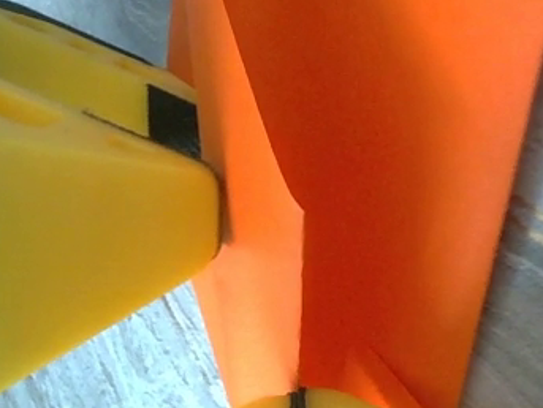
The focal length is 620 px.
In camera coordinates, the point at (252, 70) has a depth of 12 cm.
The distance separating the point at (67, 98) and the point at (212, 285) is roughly 5 cm.
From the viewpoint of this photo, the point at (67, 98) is 13 cm away.
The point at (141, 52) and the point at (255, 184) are 7 cm apart.
